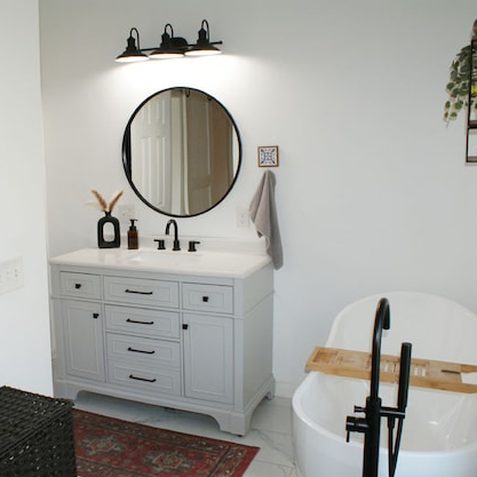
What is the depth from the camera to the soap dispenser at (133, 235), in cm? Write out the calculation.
Opposite edges: (133, 218), (133, 249)
True span across the view ~ 20.1 cm
Span in pixels = 249 - 218 = 31 px
Focal length ~ 590 px
Distance = focal length * true span / span in pixels = 590 * 20.1 / 31 = 382.5 cm
